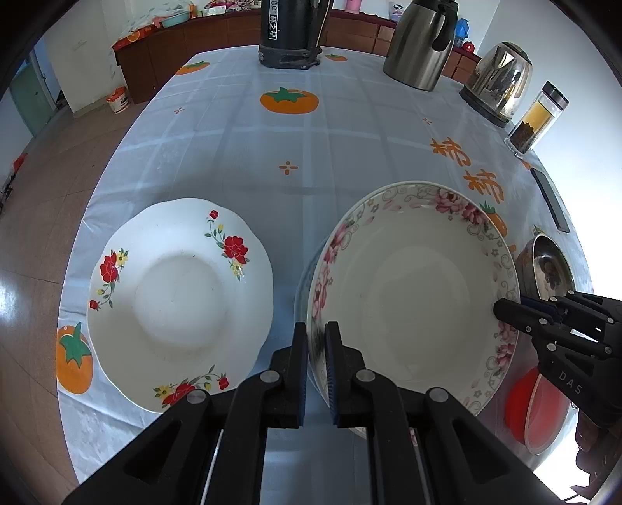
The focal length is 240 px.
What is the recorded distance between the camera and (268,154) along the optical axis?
0.831ft

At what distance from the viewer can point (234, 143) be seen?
257mm

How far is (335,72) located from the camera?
0.366 meters

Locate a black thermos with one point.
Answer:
(289, 30)

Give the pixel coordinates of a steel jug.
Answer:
(420, 42)

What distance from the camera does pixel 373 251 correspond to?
15.2 centimetres

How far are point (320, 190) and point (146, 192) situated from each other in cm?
20.7

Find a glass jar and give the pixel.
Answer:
(538,116)

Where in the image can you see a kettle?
(499, 81)

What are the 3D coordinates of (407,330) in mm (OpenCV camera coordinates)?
(65, 44, 153)

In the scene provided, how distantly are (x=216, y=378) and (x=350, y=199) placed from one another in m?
0.206

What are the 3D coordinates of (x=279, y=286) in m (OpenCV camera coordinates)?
(-0.029, 0.016, 0.199)

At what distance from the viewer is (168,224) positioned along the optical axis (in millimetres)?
188

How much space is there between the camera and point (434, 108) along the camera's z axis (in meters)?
0.356

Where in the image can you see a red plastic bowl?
(533, 407)

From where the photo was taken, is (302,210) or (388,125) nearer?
(302,210)

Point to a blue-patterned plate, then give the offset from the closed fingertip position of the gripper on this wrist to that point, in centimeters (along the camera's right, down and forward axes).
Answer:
(301, 287), offset (-1.0, -1.8, 6.5)

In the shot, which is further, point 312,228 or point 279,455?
point 312,228

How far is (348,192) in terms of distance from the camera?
9.55 inches

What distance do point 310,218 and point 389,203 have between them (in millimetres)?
97

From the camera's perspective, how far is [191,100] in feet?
0.973

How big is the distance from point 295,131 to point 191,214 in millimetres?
177

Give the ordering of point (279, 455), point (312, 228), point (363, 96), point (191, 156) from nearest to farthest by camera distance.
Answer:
point (279, 455) < point (312, 228) < point (191, 156) < point (363, 96)
